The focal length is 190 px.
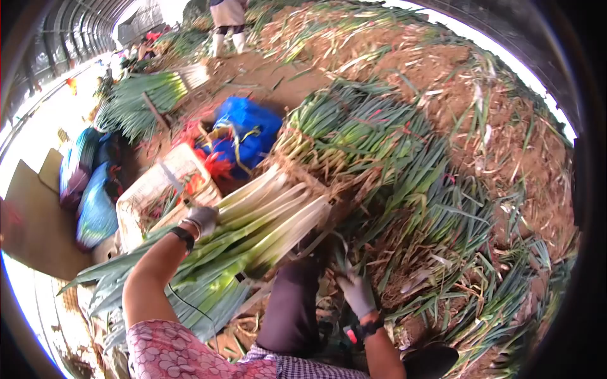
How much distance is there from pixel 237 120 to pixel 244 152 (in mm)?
184

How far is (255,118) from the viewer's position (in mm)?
1117

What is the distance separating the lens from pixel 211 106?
146.2 centimetres

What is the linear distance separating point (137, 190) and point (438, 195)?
150.9cm

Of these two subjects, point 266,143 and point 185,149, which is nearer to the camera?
point 185,149

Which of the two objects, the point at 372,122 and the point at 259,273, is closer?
the point at 259,273

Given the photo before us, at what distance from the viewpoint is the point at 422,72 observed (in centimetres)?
100.3

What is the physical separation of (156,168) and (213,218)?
584mm

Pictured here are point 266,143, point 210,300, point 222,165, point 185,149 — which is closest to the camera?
point 210,300

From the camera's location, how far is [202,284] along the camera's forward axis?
1.247ft

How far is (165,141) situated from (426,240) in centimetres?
187.3

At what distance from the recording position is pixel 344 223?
819mm

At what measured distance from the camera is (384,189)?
0.899 m

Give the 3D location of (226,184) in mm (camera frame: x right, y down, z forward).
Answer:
(-337, 12, 987)

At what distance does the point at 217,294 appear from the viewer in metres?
0.383

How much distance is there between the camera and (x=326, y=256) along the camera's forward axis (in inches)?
30.19

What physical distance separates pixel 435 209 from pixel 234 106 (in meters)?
1.307

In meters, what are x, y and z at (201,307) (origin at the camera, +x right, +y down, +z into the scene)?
(-0.212, 0.298, 0.355)

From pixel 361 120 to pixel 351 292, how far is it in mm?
911

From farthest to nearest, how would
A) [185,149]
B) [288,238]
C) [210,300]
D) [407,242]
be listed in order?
1. [185,149]
2. [407,242]
3. [288,238]
4. [210,300]

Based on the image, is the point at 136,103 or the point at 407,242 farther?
the point at 136,103

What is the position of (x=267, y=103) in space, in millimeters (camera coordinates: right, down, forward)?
(-174, -589, 1362)

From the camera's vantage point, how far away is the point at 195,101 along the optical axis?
1525mm
